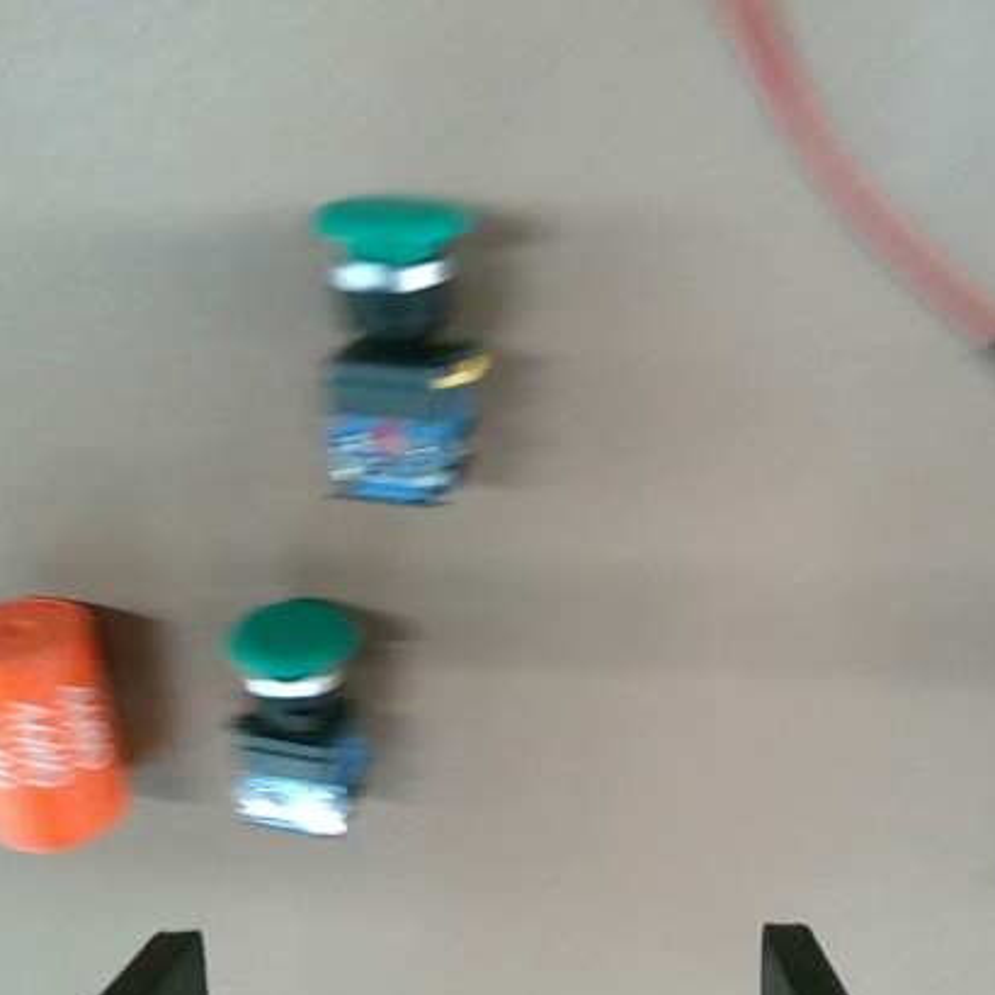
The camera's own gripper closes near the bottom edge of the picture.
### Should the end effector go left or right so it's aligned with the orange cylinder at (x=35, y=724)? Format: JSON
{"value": "left"}

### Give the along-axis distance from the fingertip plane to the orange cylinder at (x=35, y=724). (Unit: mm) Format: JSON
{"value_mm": 148}

